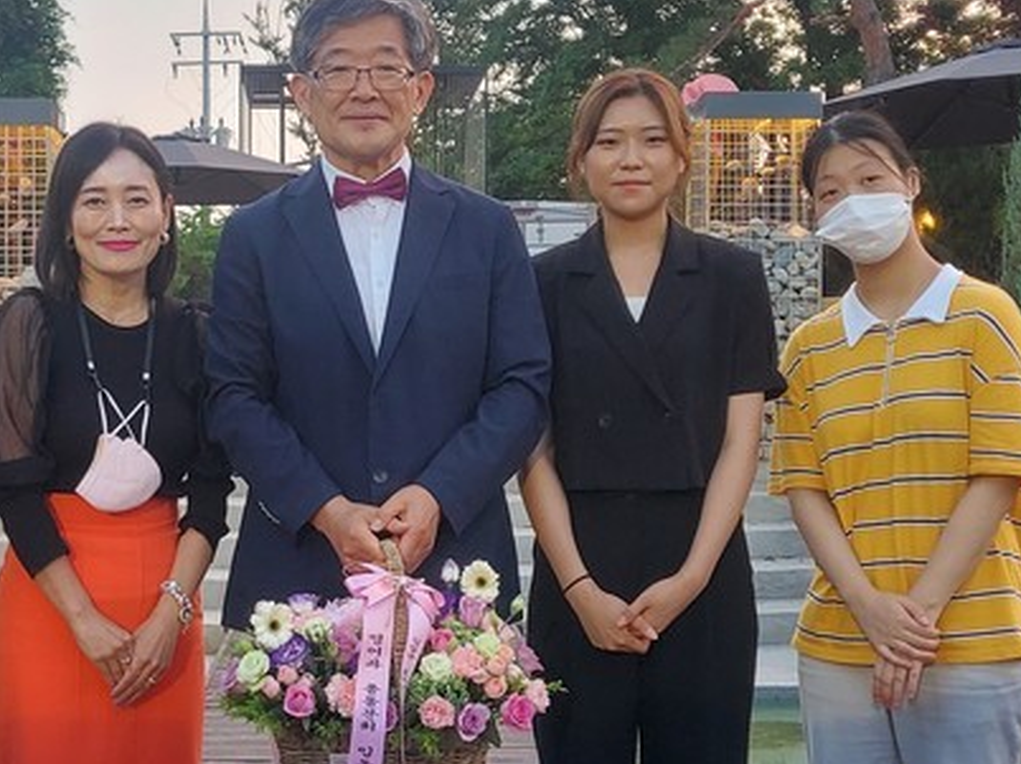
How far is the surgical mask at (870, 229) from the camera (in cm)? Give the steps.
Endpoints: (815, 230), (914, 230)
True size ≈ 14.8 cm
Size in pixels = 914 − 815 = 99 px
Focal length ≈ 1830 px
Depth = focal length × true size / size in pixels = 1830 × 14.8 / 99 = 273.6 cm
